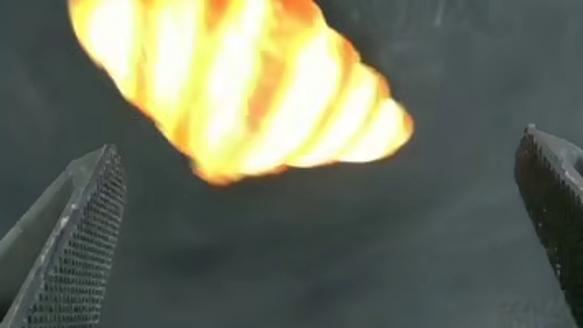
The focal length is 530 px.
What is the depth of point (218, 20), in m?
0.190
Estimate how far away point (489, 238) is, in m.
0.340
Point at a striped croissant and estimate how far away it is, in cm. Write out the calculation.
Position in the image: (237, 66)
Edges: (160, 131), (312, 0)
Size in the image = sqrt((312 - 160)^2 + (131 - 0)^2) = 201 px
Real size ≈ 7.8 cm
Distance from the camera = focal length * real size / size in the image = 530 * 7.8 / 201 = 20.6 cm
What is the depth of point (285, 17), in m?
0.196
